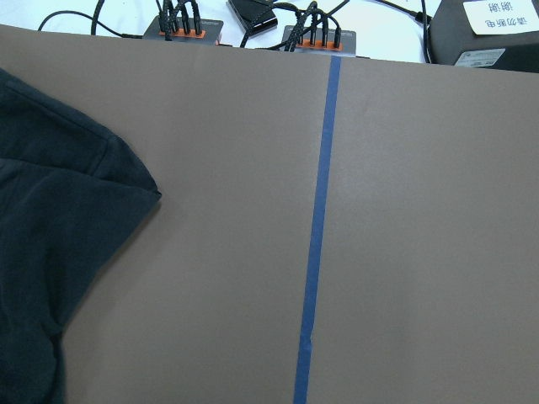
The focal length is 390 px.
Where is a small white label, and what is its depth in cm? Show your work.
Pixel: (485, 58)
Edges: (457, 60), (500, 57)
Apparent size = sqrt((500 - 457)**2 + (60 - 57)**2) = 43 px
Actual size ~ 5.1 cm
Distance from the camera = focal length * actual size / apparent size = 390 * 5.1 / 43 = 46.3 cm
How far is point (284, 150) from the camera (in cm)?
36.0
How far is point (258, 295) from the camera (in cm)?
31.8
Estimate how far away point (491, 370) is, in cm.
29.6
